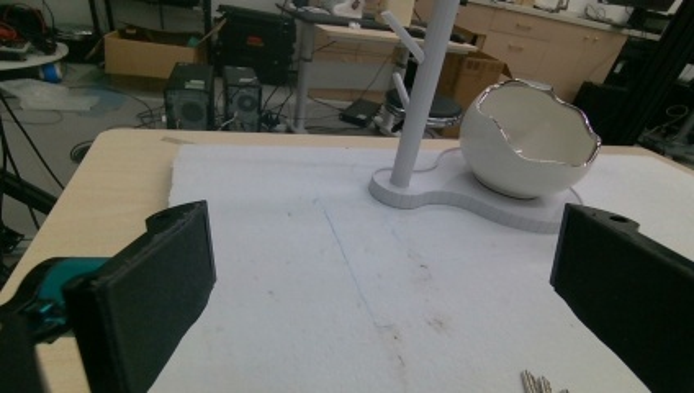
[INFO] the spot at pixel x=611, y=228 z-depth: 7.7 cm
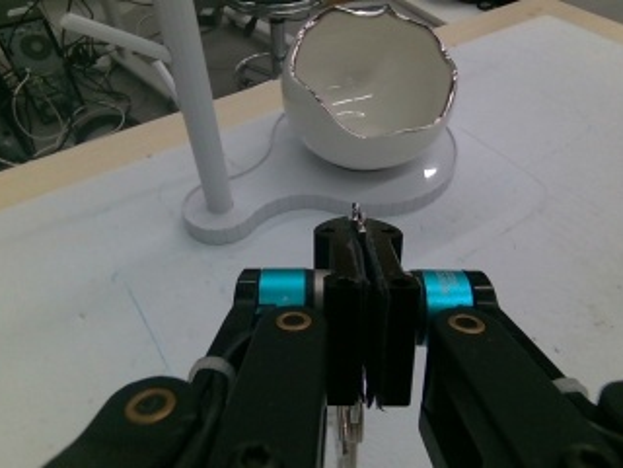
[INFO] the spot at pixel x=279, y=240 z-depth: 32.3 cm
